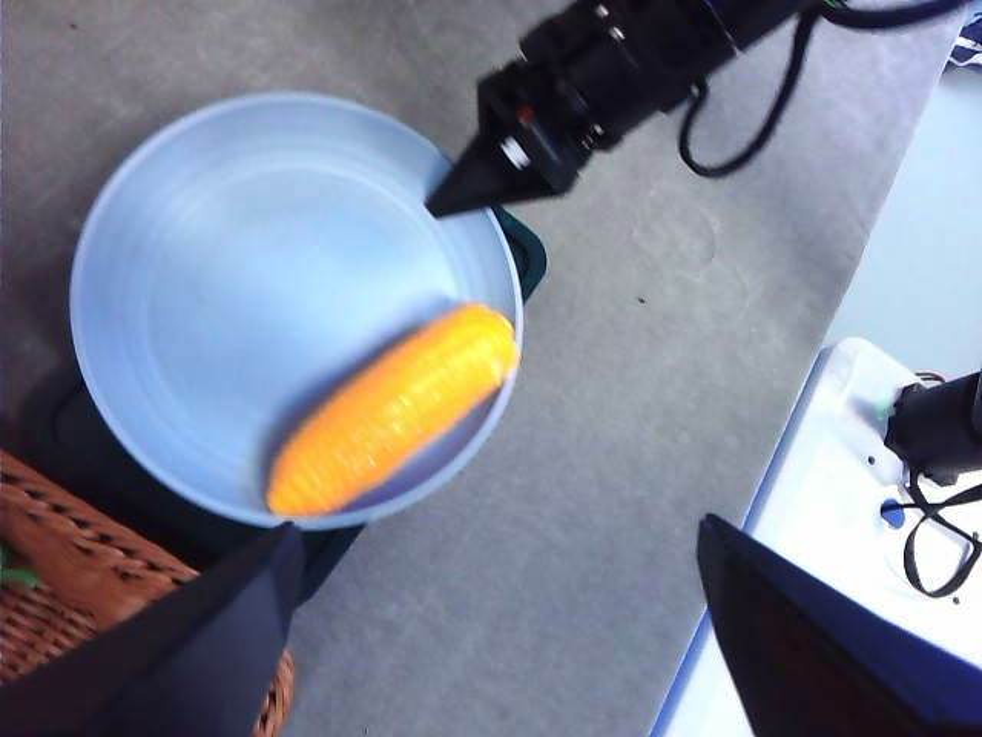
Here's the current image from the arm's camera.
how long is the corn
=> 5.8 inches
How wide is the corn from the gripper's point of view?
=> 1.9 inches
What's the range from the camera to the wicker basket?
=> 11.3 inches
